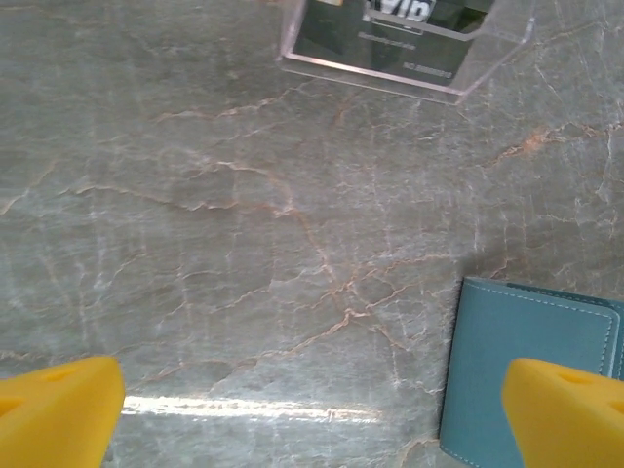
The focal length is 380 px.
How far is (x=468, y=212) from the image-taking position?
0.730 feet

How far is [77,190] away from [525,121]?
244 millimetres

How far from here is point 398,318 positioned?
217 mm

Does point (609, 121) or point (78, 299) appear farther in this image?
point (609, 121)

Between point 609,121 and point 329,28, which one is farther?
point 609,121

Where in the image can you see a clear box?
(406, 48)

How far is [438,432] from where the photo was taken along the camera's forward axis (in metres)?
0.232

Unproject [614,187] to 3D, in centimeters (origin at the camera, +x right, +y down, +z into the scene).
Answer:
(20.3, -3.1, 25.1)

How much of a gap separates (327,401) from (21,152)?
0.190 metres

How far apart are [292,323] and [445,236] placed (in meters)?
0.100

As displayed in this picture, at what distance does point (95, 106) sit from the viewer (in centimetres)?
16.7

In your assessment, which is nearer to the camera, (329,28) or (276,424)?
(329,28)

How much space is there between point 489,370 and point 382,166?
124 mm

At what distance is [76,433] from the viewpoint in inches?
3.04

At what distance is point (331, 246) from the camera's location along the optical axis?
0.664ft

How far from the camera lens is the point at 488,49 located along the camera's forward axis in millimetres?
215

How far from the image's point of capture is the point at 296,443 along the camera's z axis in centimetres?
20.8

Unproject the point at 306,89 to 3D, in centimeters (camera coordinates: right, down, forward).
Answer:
(0.0, -7.3, 19.1)
